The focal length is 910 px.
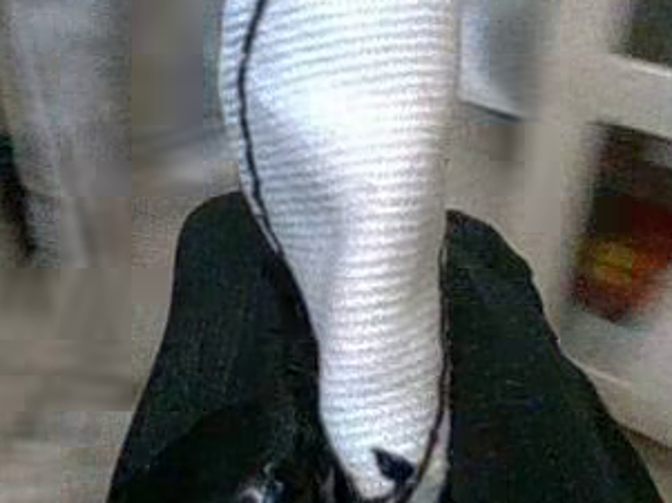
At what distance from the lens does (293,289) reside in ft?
0.21

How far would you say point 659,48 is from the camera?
2.577 feet

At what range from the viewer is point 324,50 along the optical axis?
57 mm

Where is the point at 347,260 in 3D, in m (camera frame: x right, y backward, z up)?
(0.001, -0.060, 0.000)

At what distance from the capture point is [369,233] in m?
0.06

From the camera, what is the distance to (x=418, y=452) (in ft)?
0.20

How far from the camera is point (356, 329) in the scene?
2.41 inches

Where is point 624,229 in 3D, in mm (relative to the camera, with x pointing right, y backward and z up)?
(297, -952, 25)

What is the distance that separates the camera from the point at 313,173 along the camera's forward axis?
5.9cm

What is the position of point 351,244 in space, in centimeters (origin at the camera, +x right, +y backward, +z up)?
(0.1, -5.9, 0.1)

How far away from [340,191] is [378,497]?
0.02m

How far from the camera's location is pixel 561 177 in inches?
34.59

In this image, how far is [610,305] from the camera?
1004 mm
